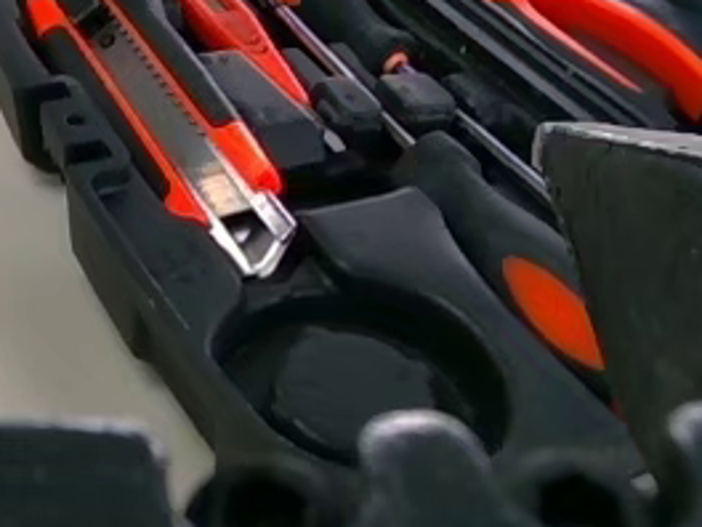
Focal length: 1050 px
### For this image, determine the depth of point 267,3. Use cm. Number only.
32.4

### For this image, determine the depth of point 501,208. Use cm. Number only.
25.5

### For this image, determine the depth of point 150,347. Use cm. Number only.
21.4

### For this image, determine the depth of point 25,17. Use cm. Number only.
28.9

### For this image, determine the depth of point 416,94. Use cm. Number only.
28.8

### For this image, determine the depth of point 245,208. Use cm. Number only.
23.9

